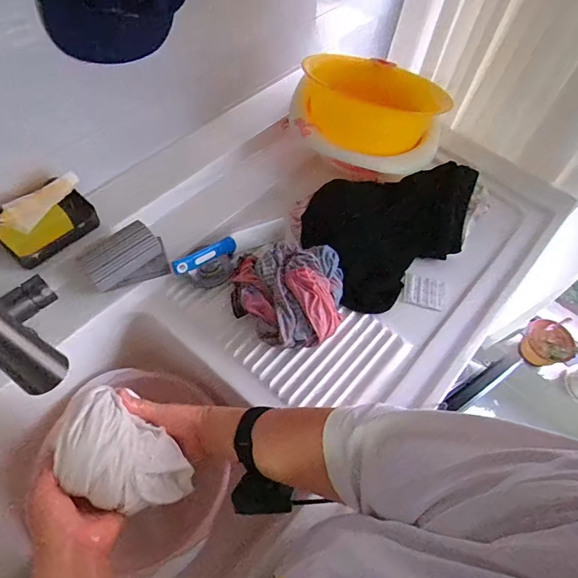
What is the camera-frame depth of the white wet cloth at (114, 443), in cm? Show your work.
Edges: (79, 404), (189, 493)
Real span across the view ≈ 15.3 cm
Span in the image = √((189 − 79)² + (493 − 404)²) = 141 px
Focal length ≈ 410 px
Depth = focal length × real span / span in the image = 410 × 15.3 / 141 = 44.5 cm
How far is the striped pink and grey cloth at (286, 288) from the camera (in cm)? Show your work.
Edges: (230, 295), (342, 295)
Real span across the view ≈ 16.5 cm
Span in the image = 342 − 230 = 112 px
Depth = focal length × real span / span in the image = 410 × 16.5 / 112 = 60.4 cm
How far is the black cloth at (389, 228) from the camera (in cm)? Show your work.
Edges: (299, 237), (464, 237)
Real span across the view ≈ 26.9 cm
Span in the image = 464 − 299 = 165 px
Depth = focal length × real span / span in the image = 410 × 26.9 / 165 = 66.8 cm
